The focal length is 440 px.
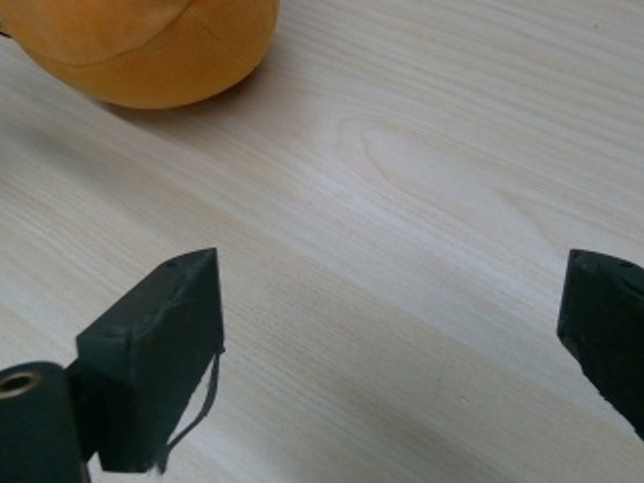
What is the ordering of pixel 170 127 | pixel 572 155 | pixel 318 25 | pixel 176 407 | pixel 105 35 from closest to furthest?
pixel 176 407 < pixel 105 35 < pixel 572 155 < pixel 170 127 < pixel 318 25

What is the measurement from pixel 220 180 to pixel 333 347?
94mm

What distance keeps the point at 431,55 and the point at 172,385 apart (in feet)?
0.706

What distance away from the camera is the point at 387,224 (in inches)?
7.39

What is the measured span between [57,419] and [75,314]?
0.474ft

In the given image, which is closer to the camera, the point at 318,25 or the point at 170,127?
the point at 170,127

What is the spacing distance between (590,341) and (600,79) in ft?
0.614

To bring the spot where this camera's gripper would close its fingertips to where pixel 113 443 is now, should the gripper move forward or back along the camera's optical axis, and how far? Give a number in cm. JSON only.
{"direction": "back", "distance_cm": 4.4}

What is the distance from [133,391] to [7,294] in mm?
162

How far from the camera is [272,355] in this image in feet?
0.550

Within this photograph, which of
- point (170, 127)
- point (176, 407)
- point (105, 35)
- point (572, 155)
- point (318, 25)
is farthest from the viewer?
point (318, 25)

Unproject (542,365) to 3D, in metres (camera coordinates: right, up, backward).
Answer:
(0.081, -0.046, -0.156)

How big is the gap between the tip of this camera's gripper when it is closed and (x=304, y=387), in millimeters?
72

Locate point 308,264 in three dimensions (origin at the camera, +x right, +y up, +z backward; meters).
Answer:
(-0.005, -0.010, -0.183)

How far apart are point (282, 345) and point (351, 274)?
0.039 metres

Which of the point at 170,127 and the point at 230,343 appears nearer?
the point at 230,343

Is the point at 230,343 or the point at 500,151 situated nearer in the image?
the point at 230,343

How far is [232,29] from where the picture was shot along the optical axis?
0.178 meters

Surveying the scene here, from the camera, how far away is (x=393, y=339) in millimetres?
166

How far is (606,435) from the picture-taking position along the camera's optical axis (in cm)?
14.3

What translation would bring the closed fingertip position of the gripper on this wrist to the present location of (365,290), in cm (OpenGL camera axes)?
(0.1, -1.3, -6.4)

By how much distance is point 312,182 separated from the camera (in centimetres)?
20.1

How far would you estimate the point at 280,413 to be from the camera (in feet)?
0.518

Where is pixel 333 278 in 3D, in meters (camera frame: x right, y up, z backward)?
(0.005, -0.015, -0.179)

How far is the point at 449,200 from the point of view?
0.190m

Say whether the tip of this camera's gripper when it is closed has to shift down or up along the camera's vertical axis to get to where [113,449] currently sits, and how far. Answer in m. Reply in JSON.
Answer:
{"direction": "down", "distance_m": 0.025}

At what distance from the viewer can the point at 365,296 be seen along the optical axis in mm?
174
